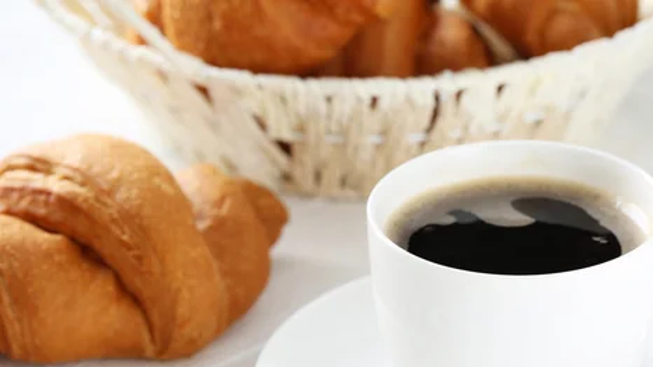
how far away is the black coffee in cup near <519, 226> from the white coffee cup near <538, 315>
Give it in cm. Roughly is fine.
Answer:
around 5 centimetres
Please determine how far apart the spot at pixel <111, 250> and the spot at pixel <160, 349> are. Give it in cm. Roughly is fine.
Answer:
around 4 centimetres
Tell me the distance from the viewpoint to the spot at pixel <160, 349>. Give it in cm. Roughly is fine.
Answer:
around 57 centimetres
